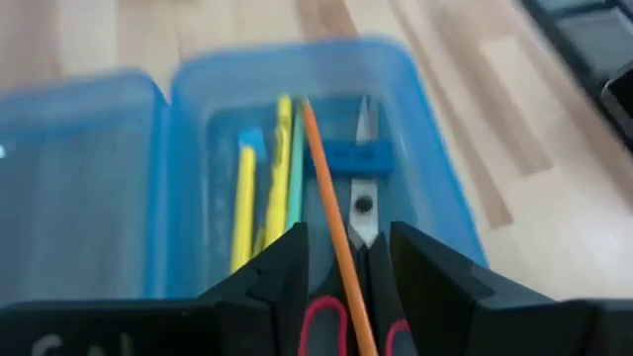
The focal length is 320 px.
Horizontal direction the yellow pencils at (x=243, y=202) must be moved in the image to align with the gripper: right.
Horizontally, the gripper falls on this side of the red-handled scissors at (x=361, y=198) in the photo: left
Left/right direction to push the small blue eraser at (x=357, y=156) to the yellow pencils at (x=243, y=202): left.
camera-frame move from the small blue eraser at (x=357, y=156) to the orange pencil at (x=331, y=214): 1.6 centimeters to the left, 3.2 centimeters down and 2.6 centimeters back
